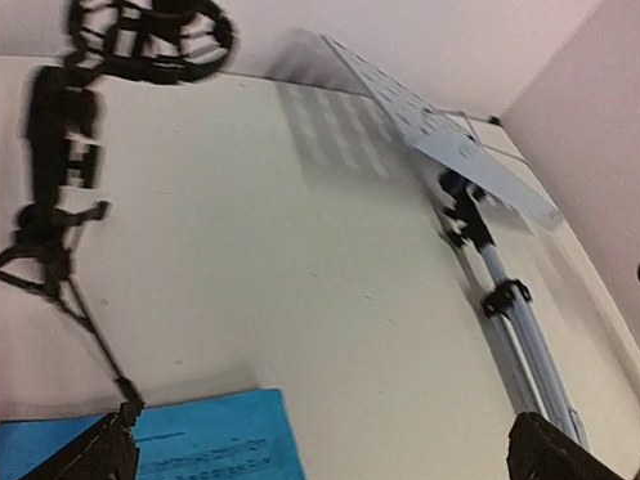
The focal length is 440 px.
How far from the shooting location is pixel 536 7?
0.65 metres

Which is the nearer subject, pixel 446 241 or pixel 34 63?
pixel 34 63

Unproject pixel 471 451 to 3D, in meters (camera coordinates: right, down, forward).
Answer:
(0.145, 0.205, 0.374)

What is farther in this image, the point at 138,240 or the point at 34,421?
the point at 138,240

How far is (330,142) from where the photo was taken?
55.7 cm

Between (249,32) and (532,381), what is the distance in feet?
1.82

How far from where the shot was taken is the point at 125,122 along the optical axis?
418mm

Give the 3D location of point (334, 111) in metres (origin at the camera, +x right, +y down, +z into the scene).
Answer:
(0.020, -0.183, 0.607)

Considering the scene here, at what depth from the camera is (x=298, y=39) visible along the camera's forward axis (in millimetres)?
564

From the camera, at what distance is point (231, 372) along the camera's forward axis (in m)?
0.32

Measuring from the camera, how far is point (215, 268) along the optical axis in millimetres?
372

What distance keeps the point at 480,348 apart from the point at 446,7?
504mm

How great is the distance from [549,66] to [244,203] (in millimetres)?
773

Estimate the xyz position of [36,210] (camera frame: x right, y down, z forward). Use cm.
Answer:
(-15.0, -1.4, 19.8)

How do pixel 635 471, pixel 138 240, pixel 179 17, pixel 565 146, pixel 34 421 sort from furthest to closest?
1. pixel 565 146
2. pixel 635 471
3. pixel 138 240
4. pixel 34 421
5. pixel 179 17

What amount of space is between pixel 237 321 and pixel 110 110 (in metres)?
0.27

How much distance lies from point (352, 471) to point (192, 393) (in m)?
0.14

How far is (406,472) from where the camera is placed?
1.096 ft

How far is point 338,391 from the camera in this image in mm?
355

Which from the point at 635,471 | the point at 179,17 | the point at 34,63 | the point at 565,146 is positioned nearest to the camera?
the point at 179,17

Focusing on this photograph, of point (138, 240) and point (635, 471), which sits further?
point (635, 471)

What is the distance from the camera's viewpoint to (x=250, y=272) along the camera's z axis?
1.270 feet

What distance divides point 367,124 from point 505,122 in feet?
1.57
